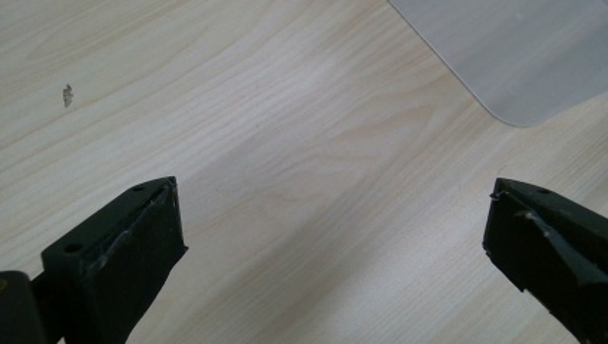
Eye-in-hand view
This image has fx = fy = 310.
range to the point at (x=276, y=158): 7.5 inches
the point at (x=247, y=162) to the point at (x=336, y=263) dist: 3.1 inches
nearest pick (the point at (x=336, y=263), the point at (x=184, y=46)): The point at (x=336, y=263)
